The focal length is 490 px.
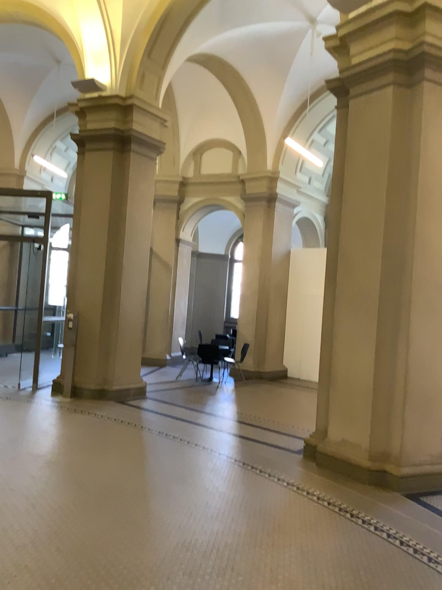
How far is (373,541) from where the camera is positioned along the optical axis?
11.5 ft

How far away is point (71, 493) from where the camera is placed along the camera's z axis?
392cm

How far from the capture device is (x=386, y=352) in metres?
4.82

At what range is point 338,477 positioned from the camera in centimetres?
478

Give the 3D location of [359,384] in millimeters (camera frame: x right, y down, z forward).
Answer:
(1401, 970, 4941)

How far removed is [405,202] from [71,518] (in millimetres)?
4019

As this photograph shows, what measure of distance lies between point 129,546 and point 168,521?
1.51 ft

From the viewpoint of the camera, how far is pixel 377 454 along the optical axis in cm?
484

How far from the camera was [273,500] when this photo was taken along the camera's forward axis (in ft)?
13.5

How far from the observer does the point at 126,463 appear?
468 centimetres

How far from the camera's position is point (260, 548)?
3.27 metres

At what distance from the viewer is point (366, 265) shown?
5.00 meters

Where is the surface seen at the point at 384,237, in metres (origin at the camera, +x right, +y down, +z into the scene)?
(1.65, -0.51, 4.92)

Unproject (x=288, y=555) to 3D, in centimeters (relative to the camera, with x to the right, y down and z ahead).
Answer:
(44, 175, 321)
